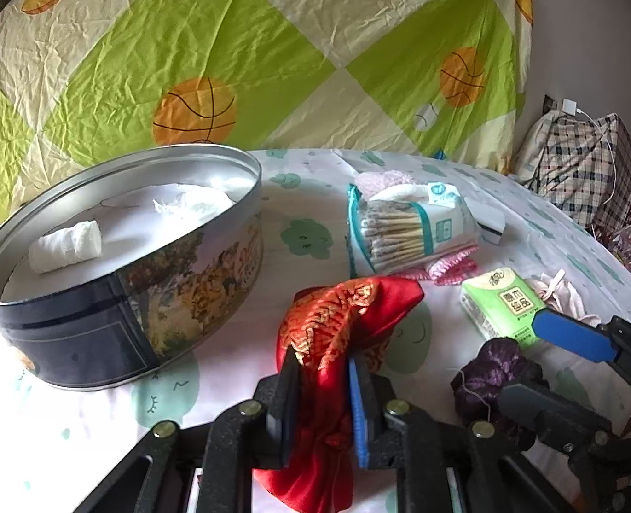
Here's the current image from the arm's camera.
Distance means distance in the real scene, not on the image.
> Find the distance between the spot at (334, 376) and the spot at (156, 478). Use a full sentence.
The straight-line distance between the spot at (334, 376) and the spot at (156, 478) is 7.2 centimeters.
> Depth-wise, the spot at (266, 238) or the spot at (242, 336): which comes first? Use a full sentence.
Comparing the spot at (266, 238) with the spot at (242, 336), the nearer to the camera is the spot at (242, 336).
> In this image, is the spot at (114, 194) over 20 centimeters away from the camera?
Yes.
> what's the real distance the spot at (266, 238) to the spot at (220, 430)
Use a full sentence.
From the spot at (266, 238) to the spot at (220, 430) it is 19.5 centimeters.
> How far apart are the spot at (114, 194) and the spot at (399, 235) in real space, point to point? Use a full sentence.
The spot at (399, 235) lies at a distance from the spot at (114, 194) of about 32.8 centimeters.
